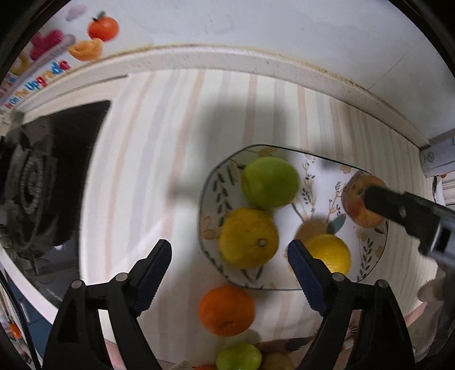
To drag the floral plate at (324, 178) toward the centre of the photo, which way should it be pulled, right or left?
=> Left.
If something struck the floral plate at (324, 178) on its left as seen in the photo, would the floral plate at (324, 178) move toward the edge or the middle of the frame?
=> The edge.
